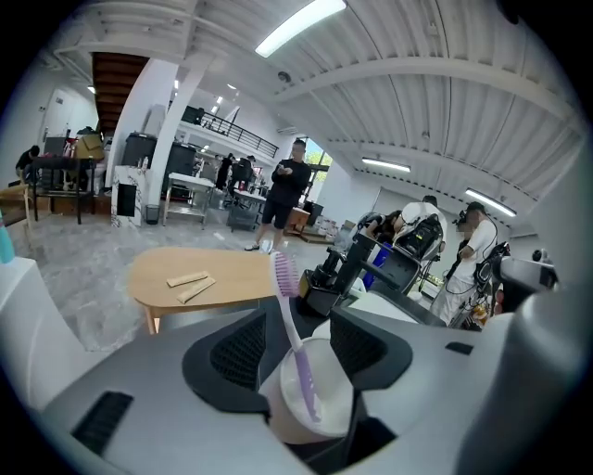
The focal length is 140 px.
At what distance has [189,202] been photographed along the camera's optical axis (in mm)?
2294

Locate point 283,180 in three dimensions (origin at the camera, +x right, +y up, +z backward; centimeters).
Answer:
(-16.9, 75.7, -177.3)

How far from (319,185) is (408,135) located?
3.834m

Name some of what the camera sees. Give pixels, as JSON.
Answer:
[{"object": "plain white round cup", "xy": [333, 391]}]

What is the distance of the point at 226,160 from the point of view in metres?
4.796

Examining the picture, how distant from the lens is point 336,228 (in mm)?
4711

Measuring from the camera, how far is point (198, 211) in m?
2.174

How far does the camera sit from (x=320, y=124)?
2731mm

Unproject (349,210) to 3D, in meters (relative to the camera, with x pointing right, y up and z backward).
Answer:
(1.836, 0.943, -4.609)

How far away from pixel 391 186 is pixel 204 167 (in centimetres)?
496.8

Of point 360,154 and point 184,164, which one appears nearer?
point 184,164

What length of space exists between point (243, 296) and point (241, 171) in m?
2.876

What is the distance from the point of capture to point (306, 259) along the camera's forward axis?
2753 mm

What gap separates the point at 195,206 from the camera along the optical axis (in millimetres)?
2314

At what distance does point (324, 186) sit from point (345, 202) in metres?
1.036

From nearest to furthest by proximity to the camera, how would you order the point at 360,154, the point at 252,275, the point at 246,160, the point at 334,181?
the point at 252,275, the point at 246,160, the point at 360,154, the point at 334,181

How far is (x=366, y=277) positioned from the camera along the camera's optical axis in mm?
508

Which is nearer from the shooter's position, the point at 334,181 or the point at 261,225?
the point at 261,225
